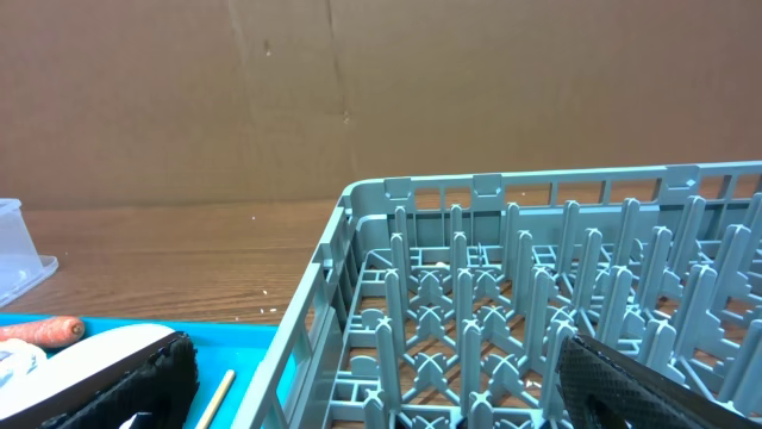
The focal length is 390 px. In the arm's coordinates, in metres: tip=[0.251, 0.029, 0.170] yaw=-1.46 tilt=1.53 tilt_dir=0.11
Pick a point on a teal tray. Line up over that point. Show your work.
Teal tray: at (231, 344)
Going straight down, the gripper lands: below the image
Offset right in the image ≈ -0.153 m
Offset up in the image ≈ 0.194 m
Image right, in the arm's axes = (cos(yaw), sin(yaw)) = (cos(-1.46), sin(-1.46)) = (0.111, -0.994)
Image up, in the arm's axes = (-sin(yaw), cos(yaw)) = (0.994, 0.111)
Move = offset right × image right + offset up × image up = -0.153 × (0.111, -0.994) + 0.194 × (0.994, 0.111) = (0.176, 0.174) m
Target = tip + move = (0.251, 0.029) + (0.176, 0.174) = (0.427, 0.203) m
Length of the move = √(0.176² + 0.174²) = 0.247 m
Lined up already (within 0.02 m)? 0.247 ≥ 0.02, so no
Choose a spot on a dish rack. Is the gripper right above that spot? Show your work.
Dish rack: at (419, 334)
Going straight down, the gripper lands: below the image
Offset right in the image ≈ 0.019 m
Offset up in the image ≈ 0.178 m
Image right, in the arm's axes = (cos(yaw), sin(yaw)) = (cos(-1.46), sin(-1.46)) = (0.111, -0.994)
Image up, in the arm's axes = (-sin(yaw), cos(yaw)) = (0.994, 0.111)
Move = offset right × image right + offset up × image up = 0.019 × (0.111, -0.994) + 0.178 × (0.994, 0.111) = (0.179, 0.001) m
Target = tip + move = (0.251, 0.029) + (0.179, 0.001) = (0.430, 0.030) m
Length of the move = √(0.179² + 0.001²) = 0.179 m
Lined up (within 0.02 m)? 0.179 ≥ 0.02, so no
